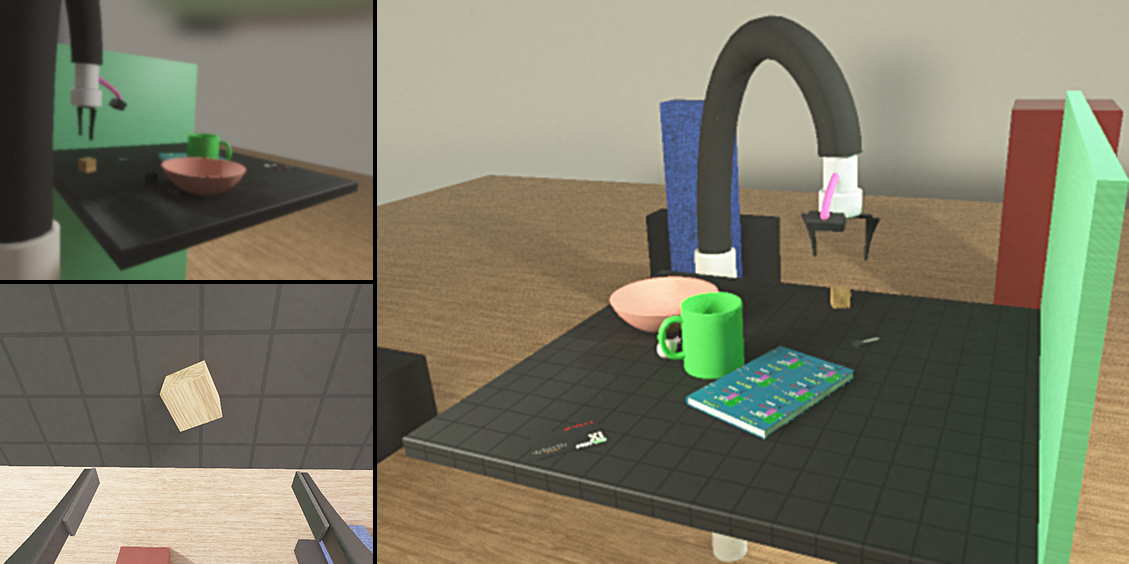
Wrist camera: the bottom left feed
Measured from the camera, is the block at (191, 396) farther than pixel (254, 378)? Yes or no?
no
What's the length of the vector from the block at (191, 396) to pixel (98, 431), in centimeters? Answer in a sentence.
As the crow flies, the block at (191, 396) to pixel (98, 431) is 10.1 centimeters.
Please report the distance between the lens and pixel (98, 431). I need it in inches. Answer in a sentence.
The z-distance from the camera to pixel (98, 431) is 8.1 inches.
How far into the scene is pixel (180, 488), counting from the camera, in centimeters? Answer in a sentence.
The z-distance from the camera to pixel (180, 488) is 140.5 centimeters.
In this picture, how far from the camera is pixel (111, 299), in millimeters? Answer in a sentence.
The z-distance from the camera to pixel (111, 299) is 149 millimeters.
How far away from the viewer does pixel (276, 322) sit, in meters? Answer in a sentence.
Pixel (276, 322) appears at a camera distance of 0.151 meters.
